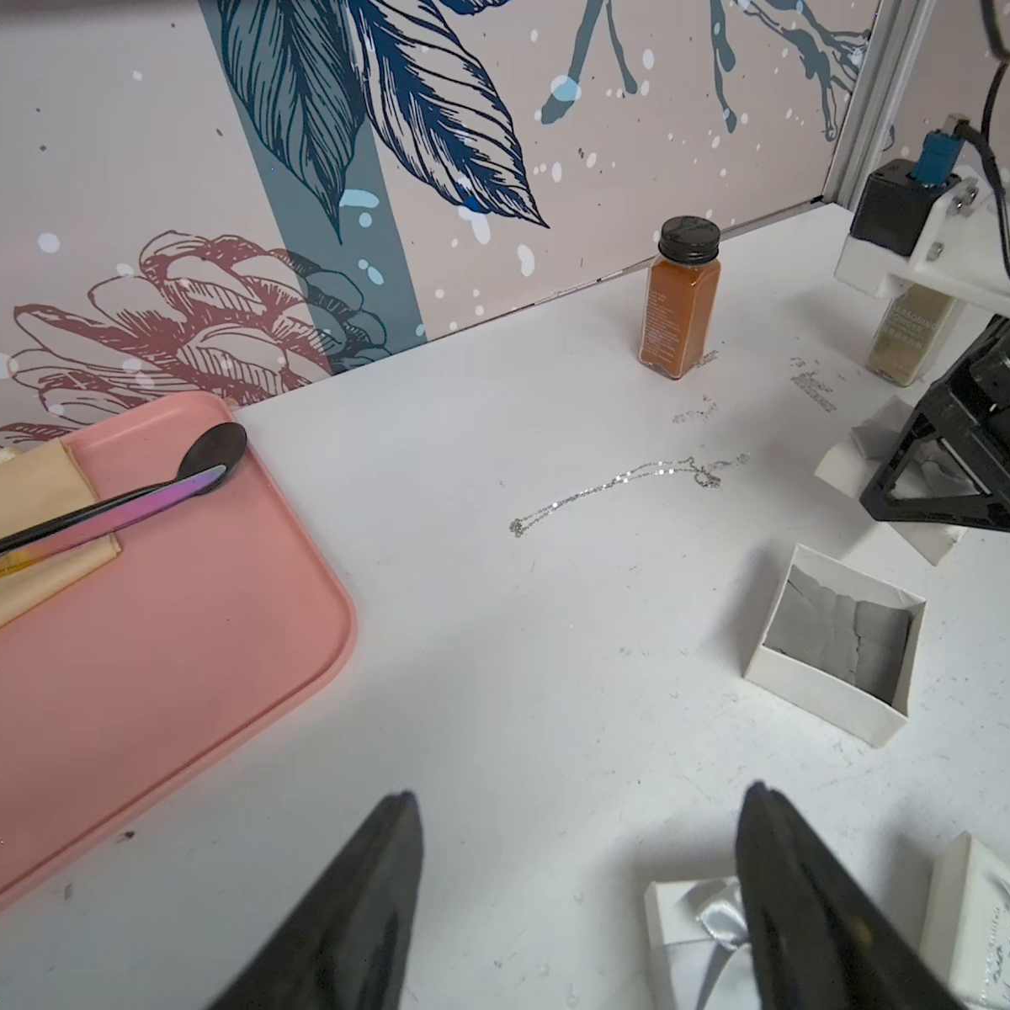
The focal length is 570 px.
Taking the amber jar at x=685, y=271 as reference, does the black spoon at x=220, y=447 lie to the right or left of it in the picture? -> Left
Would the gripper, opening to 1.4 inches, be too small for the amber jar at x=685, y=271? (Y/N) -> Y
To get to the black spoon at x=220, y=447, does the amber jar at x=685, y=271 need to travel up or down in the frame? -> Down
